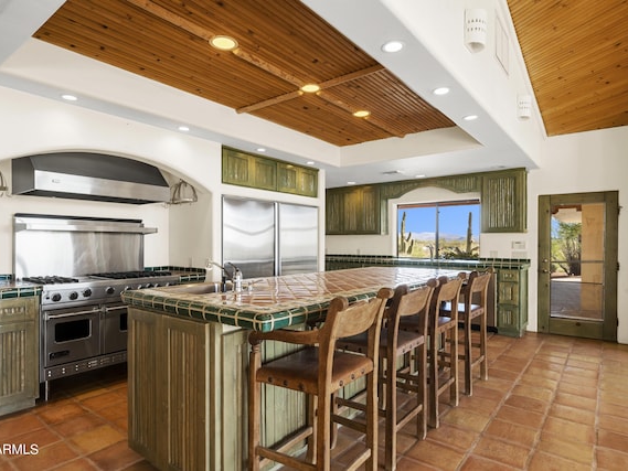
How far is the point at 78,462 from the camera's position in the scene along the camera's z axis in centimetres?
229

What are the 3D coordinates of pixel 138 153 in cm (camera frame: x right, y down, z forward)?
(-160, -74, 354)

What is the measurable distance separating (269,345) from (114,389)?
2.13m

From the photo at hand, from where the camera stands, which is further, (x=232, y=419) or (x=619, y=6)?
(x=619, y=6)

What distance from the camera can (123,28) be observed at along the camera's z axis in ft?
8.12

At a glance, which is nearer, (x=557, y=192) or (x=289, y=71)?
(x=289, y=71)

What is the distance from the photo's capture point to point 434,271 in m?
4.09

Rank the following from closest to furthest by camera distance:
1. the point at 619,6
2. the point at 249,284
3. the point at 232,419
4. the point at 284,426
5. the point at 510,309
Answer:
the point at 232,419 → the point at 284,426 → the point at 249,284 → the point at 619,6 → the point at 510,309

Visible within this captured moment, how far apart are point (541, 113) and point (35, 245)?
6.02 m

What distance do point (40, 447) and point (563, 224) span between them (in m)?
6.20

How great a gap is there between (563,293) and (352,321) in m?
5.02

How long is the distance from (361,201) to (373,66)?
4.33m

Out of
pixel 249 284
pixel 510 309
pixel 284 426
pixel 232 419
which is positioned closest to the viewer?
pixel 232 419

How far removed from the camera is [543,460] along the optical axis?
2.33 metres

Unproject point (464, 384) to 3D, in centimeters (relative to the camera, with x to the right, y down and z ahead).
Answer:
(137, 136, 356)

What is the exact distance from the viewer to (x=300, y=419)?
7.66 feet

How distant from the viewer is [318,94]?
3526 mm

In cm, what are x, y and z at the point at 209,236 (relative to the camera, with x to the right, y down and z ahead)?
(-115, 1, 427)

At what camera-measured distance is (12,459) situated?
2.33m

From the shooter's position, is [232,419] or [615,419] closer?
[232,419]

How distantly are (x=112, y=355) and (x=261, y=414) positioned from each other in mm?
2190

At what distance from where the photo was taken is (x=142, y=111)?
10.7 feet

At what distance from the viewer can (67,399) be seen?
3.21 m
